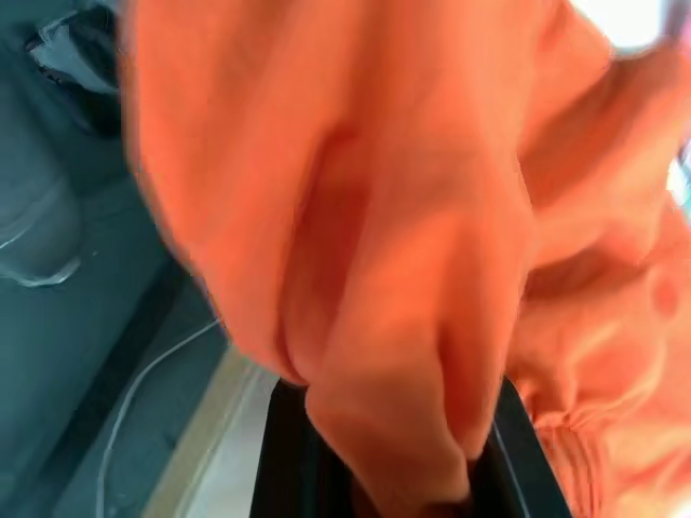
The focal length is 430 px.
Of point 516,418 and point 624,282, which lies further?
point 624,282

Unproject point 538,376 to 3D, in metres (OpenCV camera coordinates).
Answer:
(0.042, 0.026, 0.091)

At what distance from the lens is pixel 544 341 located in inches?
3.65

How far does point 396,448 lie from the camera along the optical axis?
56 millimetres

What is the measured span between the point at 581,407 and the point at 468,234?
6.5 centimetres

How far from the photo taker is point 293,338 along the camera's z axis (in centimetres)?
6.3

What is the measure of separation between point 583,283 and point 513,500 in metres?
0.060

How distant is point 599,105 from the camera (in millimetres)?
98

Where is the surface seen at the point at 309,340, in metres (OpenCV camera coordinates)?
(-0.005, 0.012, 0.062)

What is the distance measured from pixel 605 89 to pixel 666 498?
99 mm

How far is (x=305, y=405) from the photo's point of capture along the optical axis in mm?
63

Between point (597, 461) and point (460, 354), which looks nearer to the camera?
point (460, 354)

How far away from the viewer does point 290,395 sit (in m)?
0.065

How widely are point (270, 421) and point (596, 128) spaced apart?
0.092m

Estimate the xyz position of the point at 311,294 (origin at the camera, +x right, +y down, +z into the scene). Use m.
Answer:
(-0.004, 0.005, 0.062)

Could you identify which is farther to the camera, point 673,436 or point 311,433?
point 673,436

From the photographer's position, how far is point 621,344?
0.321 feet

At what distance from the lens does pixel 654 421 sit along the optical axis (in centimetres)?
10.4

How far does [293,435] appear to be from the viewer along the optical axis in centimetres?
6.1
